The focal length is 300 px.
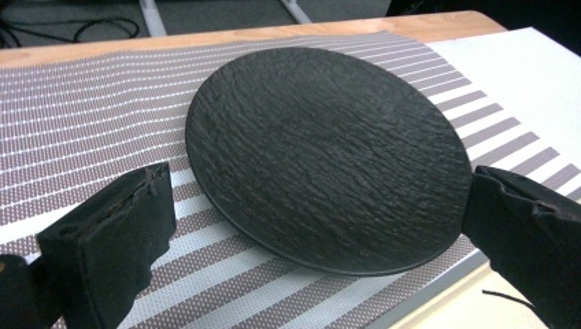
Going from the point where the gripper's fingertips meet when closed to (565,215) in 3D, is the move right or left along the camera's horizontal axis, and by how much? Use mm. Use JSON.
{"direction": "right", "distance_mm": 46}

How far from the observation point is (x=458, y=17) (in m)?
0.503

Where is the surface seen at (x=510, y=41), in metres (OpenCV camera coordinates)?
(0.329, -0.183, 0.439)

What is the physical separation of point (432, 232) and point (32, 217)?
23.2cm

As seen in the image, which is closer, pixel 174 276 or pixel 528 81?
pixel 174 276

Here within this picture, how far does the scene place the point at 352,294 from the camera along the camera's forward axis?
17.0 cm

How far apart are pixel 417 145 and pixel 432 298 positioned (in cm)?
11.8

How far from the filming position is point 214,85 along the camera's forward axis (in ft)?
0.730

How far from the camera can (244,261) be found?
17.0 centimetres

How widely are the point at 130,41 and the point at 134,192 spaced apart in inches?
11.21

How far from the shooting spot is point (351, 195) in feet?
0.660

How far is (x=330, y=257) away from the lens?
0.525 feet

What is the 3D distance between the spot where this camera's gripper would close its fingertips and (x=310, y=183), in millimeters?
89

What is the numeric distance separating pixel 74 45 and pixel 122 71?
7.7 cm

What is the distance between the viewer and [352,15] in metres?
1.756

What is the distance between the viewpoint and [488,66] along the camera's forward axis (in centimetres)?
37.6

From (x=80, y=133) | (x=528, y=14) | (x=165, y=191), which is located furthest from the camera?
(x=528, y=14)

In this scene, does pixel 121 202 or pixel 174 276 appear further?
pixel 174 276

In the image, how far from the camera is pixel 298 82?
0.842ft

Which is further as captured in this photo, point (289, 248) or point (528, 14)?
point (528, 14)

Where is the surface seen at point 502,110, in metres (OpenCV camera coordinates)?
(0.231, -0.059, 0.320)

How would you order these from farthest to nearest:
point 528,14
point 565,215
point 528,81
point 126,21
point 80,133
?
point 126,21 > point 528,14 > point 528,81 > point 80,133 > point 565,215

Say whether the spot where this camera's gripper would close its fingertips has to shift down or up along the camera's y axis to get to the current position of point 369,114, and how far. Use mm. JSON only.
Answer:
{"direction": "up", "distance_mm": 49}

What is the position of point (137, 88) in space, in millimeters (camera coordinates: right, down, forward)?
(-122, -61, 238)

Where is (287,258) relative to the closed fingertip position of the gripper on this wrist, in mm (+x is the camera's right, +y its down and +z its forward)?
(-12, 42, 40)

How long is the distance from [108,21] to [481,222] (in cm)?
163.7

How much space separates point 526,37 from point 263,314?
565 mm
